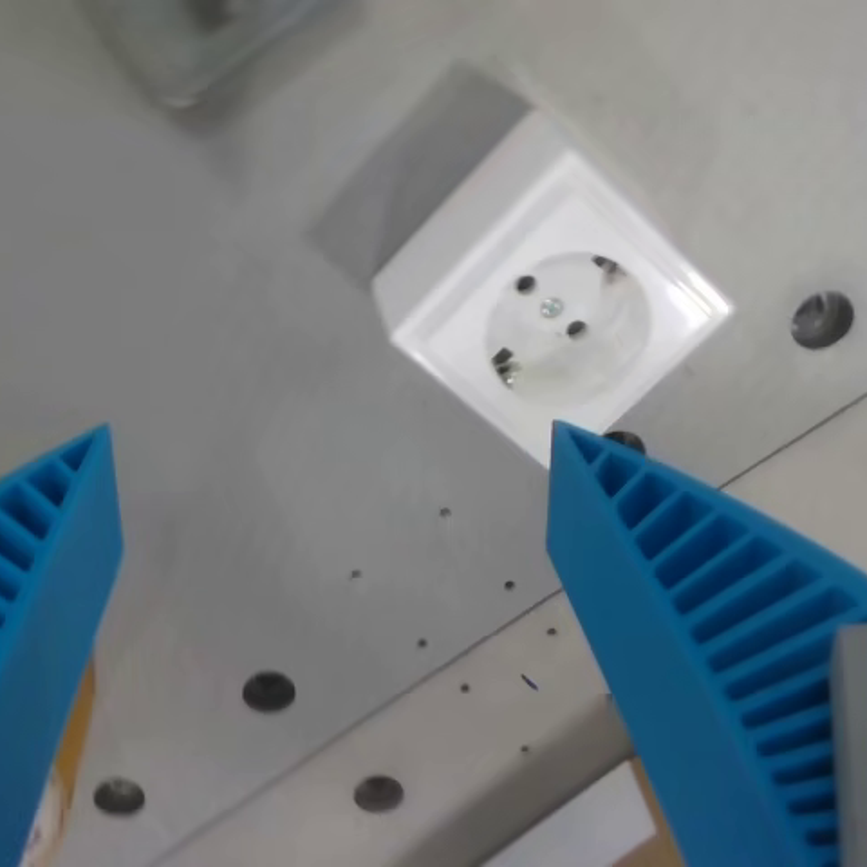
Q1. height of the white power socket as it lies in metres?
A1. Roughly 0.051 m

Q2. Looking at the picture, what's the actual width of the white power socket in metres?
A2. Roughly 0.072 m

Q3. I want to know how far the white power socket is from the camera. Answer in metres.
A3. Roughly 0.280 m

